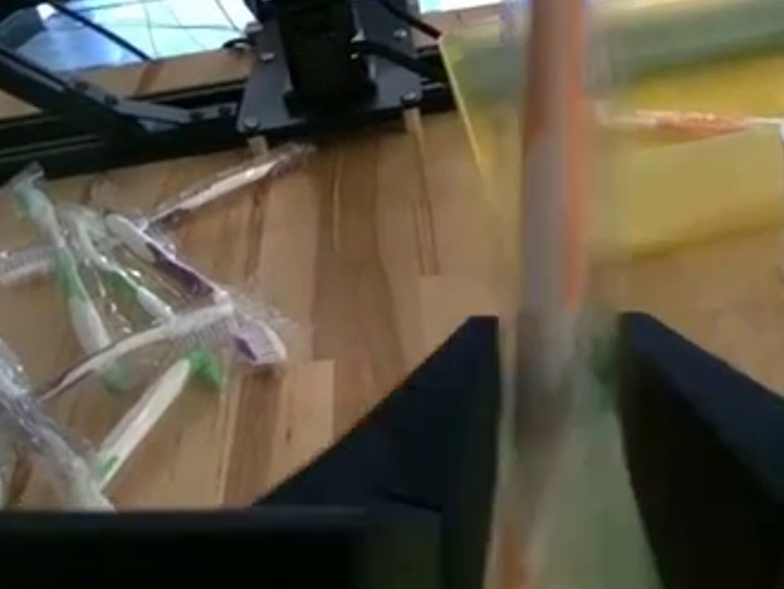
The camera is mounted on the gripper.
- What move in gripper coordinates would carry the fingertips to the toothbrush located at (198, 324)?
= 152 millimeters to the left, then 124 millimeters down, then 225 millimeters forward
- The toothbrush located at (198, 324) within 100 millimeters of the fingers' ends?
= no
